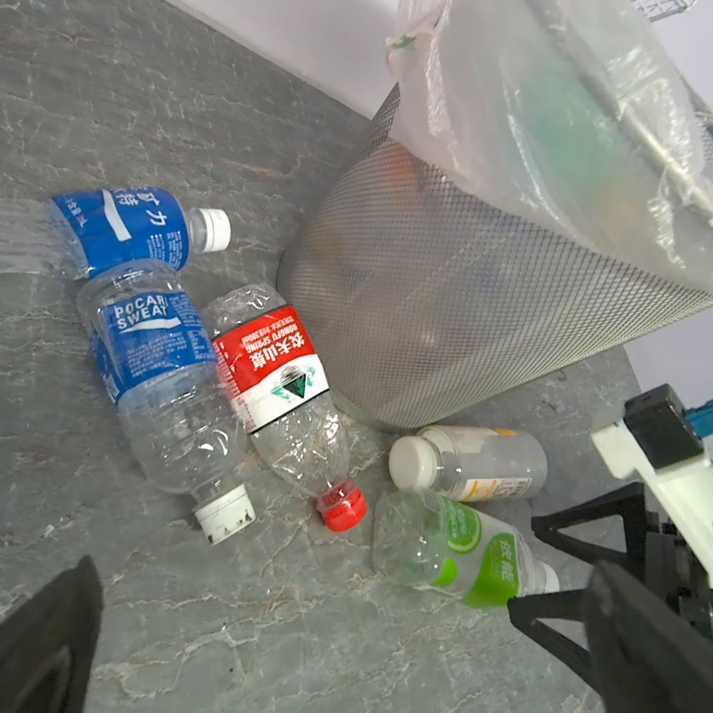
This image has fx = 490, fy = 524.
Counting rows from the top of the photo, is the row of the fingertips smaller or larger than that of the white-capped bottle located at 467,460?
larger
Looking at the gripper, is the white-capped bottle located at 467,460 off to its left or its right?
right
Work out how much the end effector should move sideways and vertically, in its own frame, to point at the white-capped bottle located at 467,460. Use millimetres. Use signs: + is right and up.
114, -180
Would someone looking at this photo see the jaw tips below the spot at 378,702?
no
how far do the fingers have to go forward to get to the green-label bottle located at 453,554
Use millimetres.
170
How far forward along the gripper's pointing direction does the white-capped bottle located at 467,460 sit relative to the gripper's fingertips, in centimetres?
24.0
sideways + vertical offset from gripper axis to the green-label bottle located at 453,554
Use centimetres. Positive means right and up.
8.8, -19.6
